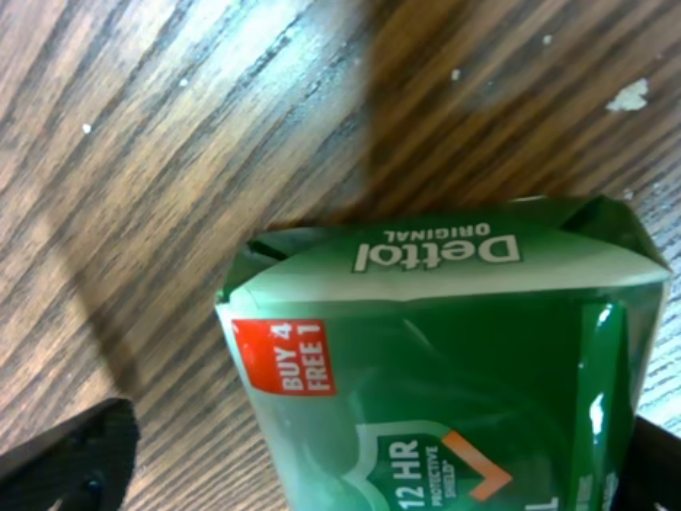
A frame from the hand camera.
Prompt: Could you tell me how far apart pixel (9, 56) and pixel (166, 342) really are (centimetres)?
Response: About 5.5 cm.

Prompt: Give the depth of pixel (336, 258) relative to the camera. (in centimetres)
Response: About 6.6 cm.

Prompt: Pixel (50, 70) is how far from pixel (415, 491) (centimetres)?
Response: About 8.2 cm.

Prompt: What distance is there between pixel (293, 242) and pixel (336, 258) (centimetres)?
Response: About 1.0 cm.

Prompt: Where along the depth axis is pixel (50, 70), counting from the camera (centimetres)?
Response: About 7.0 cm.

